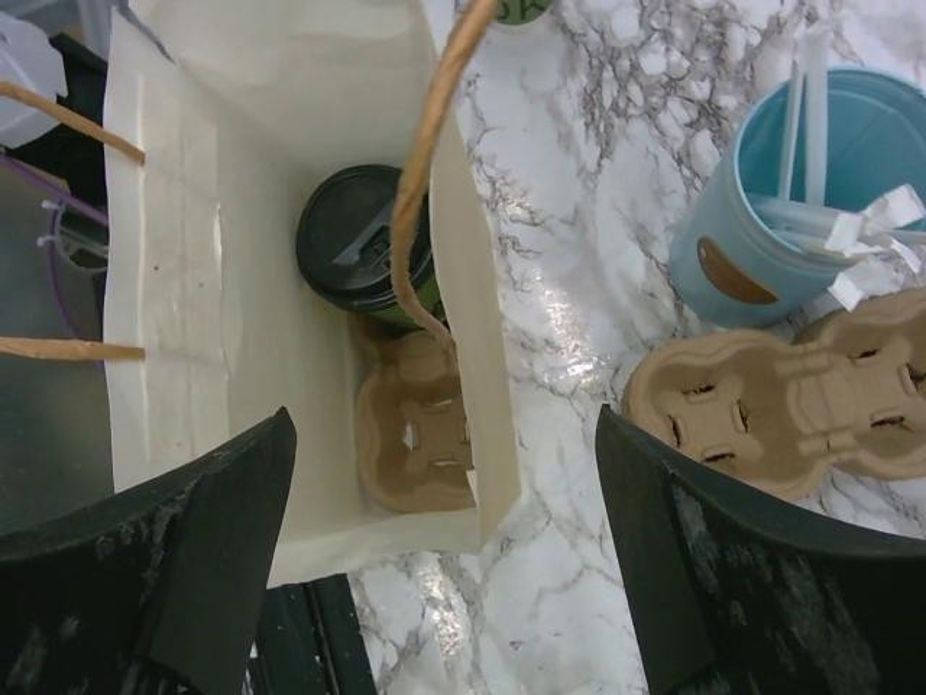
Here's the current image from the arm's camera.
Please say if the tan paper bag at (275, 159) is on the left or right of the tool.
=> left
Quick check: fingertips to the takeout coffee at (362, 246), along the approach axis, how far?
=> about 0.173 m
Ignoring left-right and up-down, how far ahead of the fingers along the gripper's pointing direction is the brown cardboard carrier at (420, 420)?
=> about 0.161 m
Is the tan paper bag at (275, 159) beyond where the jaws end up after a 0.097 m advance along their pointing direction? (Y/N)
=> Y
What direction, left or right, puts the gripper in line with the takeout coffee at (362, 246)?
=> left
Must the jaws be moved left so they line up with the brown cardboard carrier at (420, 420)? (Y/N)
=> Y
